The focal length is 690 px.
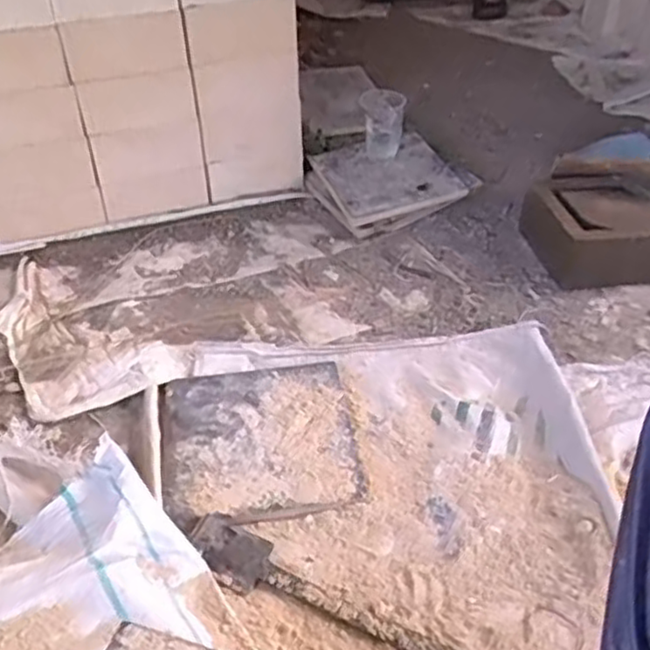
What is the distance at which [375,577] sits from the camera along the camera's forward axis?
772mm

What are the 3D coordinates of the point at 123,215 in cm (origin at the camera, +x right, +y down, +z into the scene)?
(-37.4, -20.4, 127.5)

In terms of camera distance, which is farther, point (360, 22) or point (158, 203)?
point (360, 22)

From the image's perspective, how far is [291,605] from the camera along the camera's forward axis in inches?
29.04

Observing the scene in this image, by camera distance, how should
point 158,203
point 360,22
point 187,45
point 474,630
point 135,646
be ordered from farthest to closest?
point 360,22 → point 158,203 → point 187,45 → point 474,630 → point 135,646

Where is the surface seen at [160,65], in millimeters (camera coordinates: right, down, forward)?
(-272, -430, 1135)

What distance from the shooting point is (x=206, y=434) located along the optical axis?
91.1 centimetres

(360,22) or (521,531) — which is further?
(360,22)

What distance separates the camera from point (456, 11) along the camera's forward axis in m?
2.029

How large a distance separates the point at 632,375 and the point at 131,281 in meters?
0.825

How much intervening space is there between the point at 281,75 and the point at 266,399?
0.600m

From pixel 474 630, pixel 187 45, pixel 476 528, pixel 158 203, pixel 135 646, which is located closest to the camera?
pixel 135 646

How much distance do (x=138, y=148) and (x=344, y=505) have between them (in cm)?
74.5

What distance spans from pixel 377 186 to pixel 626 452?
2.198 feet

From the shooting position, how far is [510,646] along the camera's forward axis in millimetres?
705

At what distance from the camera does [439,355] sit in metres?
1.032

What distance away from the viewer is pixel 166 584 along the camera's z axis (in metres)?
0.733

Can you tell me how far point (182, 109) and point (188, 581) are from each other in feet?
2.634

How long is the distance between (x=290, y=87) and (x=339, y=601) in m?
0.877

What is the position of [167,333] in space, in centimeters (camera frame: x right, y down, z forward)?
(-24.7, 1.3, 107.5)

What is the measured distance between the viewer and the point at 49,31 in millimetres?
1042

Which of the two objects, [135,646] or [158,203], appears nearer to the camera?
[135,646]

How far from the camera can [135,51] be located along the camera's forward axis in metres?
1.110
